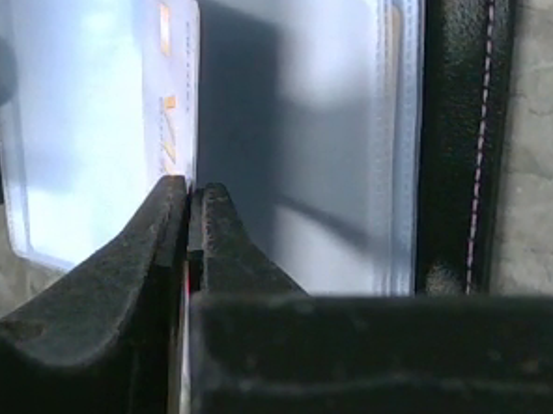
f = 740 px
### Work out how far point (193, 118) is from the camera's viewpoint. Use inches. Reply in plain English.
Point (193, 118) sits about 6.0 inches away.

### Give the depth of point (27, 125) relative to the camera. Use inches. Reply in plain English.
The camera is 8.2 inches from point (27, 125).

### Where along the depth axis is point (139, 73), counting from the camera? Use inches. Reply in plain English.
Somewhere near 7.0 inches.

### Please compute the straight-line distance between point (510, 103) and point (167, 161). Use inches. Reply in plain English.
3.0 inches

